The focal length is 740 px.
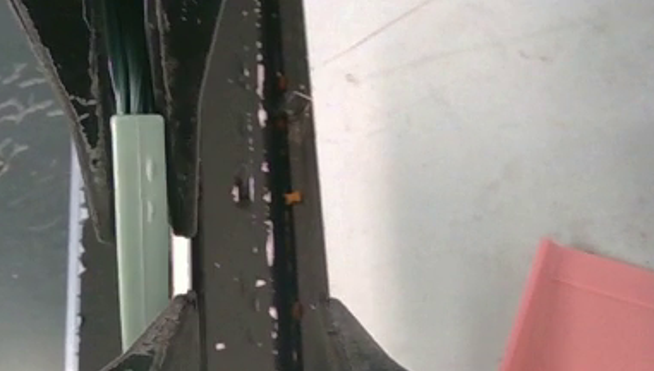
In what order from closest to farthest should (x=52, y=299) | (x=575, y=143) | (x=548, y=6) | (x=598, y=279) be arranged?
(x=598, y=279) < (x=575, y=143) < (x=548, y=6) < (x=52, y=299)

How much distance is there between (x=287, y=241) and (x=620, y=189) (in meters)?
0.161

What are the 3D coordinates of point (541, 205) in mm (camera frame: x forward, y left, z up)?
(353, -99, -10)

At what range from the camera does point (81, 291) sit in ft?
1.349

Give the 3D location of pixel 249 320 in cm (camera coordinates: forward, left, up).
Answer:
(37.7, 4.0, -7.0)

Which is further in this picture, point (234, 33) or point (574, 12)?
point (234, 33)

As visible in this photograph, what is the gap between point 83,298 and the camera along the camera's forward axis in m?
0.410

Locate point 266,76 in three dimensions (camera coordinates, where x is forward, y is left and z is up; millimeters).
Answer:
(425, 35, 62)

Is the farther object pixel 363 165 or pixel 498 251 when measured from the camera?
pixel 363 165

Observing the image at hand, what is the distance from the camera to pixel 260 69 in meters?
0.426

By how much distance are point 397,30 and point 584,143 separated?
0.116 m

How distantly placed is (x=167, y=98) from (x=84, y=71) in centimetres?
1.6

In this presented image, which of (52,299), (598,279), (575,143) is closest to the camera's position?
(598,279)

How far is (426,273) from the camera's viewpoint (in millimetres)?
359

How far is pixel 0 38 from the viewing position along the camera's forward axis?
19.66 inches

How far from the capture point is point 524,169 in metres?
0.361

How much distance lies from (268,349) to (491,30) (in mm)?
198

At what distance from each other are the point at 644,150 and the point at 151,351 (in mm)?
294

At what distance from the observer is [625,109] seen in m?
0.356

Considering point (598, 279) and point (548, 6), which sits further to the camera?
point (548, 6)

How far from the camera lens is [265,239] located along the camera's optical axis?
39.0 centimetres

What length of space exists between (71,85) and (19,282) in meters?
0.330

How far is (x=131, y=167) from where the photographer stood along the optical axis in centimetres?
14.1
